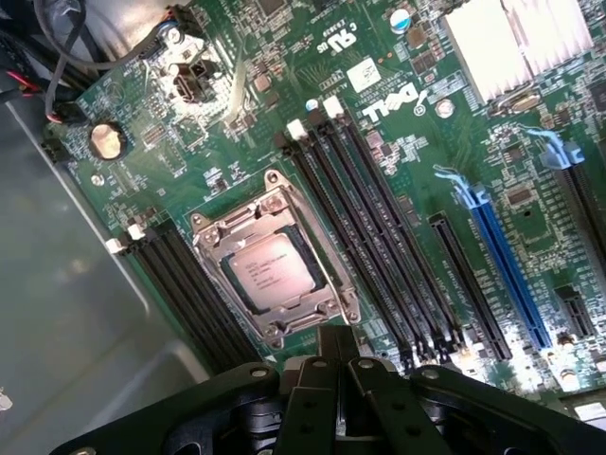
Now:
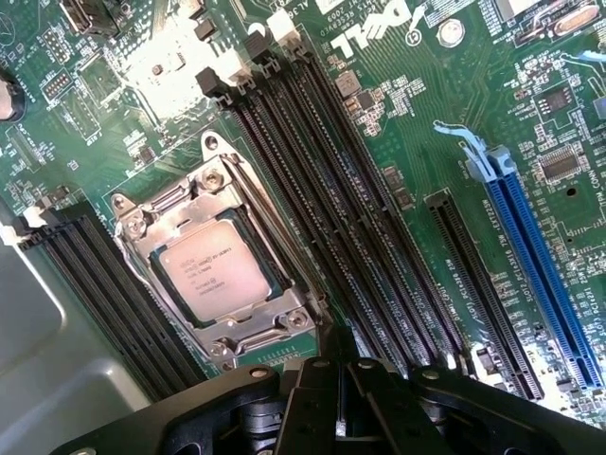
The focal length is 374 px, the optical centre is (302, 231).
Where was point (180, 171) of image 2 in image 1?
[247, 197]
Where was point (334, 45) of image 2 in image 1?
[365, 113]
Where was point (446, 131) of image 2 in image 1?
[442, 176]
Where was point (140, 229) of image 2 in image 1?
[214, 240]
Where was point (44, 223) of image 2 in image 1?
[143, 236]
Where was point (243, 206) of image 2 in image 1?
[296, 224]
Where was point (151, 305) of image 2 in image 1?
[218, 298]
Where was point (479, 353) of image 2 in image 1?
[467, 328]
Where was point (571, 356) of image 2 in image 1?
[530, 327]
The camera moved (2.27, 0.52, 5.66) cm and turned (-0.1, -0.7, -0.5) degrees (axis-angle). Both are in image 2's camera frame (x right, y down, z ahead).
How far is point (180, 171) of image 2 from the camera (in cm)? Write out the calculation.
Match in image 1: (247, 197)
Lens distortion: small
Without the rotation = (247, 197) rotated by (0.1, 0.7, 0.5) degrees = (252, 196)
Parallax in x = 252 - 180 = 72 px
Pixels from centre = 252 - 302 = -50 px
Depth = (focal length × move right - pixels from centre × move ahead) / parallax = (374 × 2.27 - (-50) × 5.66) / 72 = (848.98 - (-283)) / 72 = 1131.98 / 72 = 15.7 cm
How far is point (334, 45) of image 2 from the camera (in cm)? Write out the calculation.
Match in image 1: (365, 113)
Lens distortion: small
Without the rotation = (365, 113) rotated by (0.1, 0.7, 0.5) degrees = (371, 113)
Parallax in y = 113 - 45 = 68 px
Pixels from centre = 113 - 231 = -118 px
Depth = (focal length × move down - pixels from centre × move ahead) / parallax = (374 × 0.52 - (-118) × 5.66) / 68 = (194.48 - (-667.88)) / 68 = 862.36 / 68 = 12.7 cm
